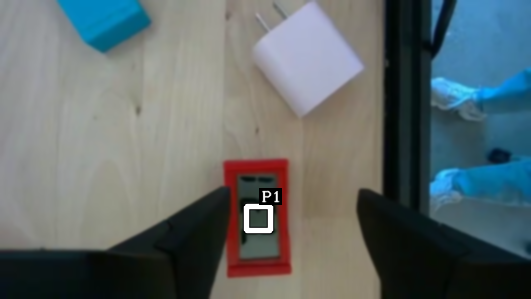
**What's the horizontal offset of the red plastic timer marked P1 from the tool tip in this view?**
Left: 0.015 meters

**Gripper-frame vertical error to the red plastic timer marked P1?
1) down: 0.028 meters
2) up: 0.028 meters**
1) down: 0.028 meters

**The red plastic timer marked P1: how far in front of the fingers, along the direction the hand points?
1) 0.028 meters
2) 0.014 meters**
1) 0.028 meters

